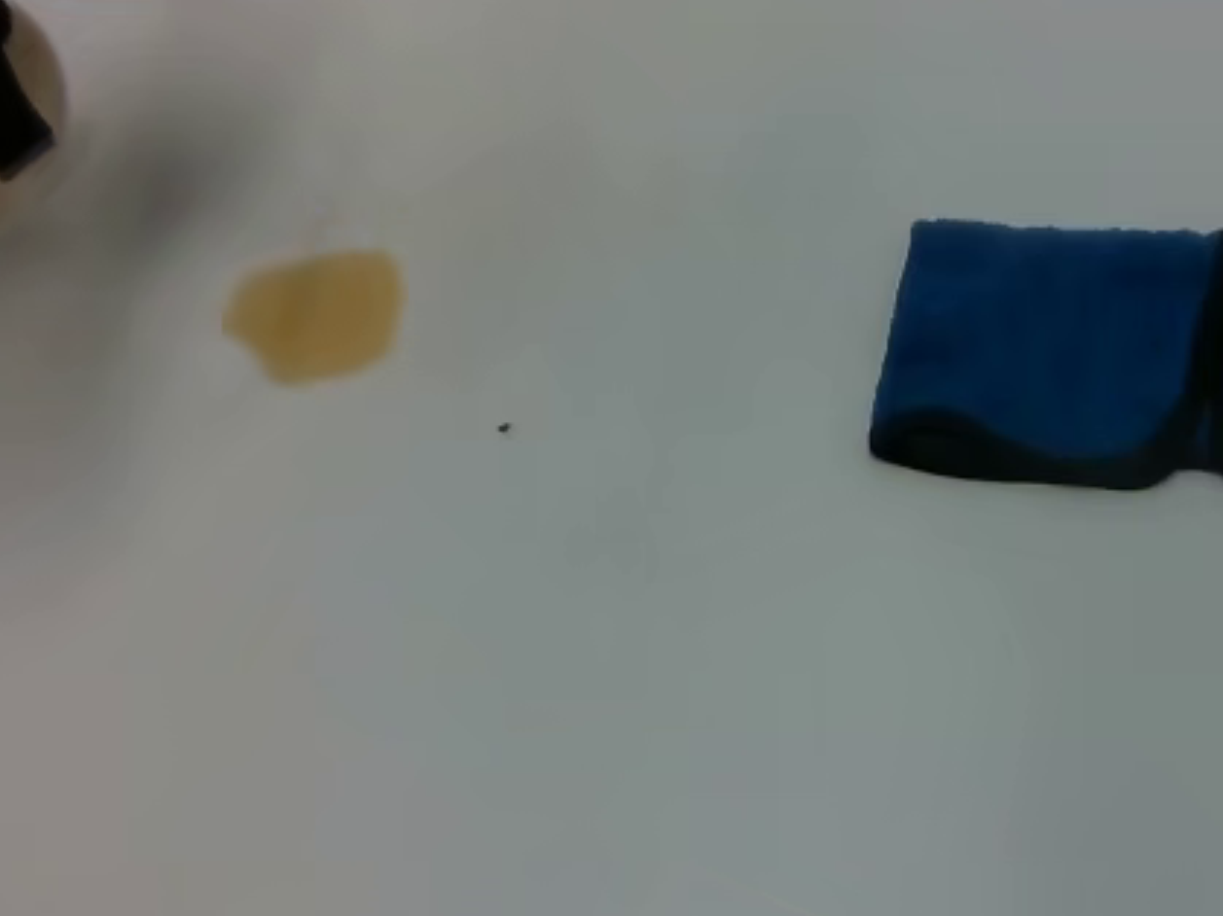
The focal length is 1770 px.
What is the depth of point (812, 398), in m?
0.606
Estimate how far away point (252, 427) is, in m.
0.597
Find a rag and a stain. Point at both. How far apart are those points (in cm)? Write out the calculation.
Rag: pixel (1069, 354), depth ≈ 60.6 cm
Stain: pixel (313, 310), depth ≈ 62.4 cm
Gap across the image ≈ 26.3 cm
Depth gap = 62.4 - 60.6 = 1.8 cm
Distance = √(gap across the image² + depth gap²) = √(26.3² + 1.8²) = 26.4 cm
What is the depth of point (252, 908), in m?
0.506
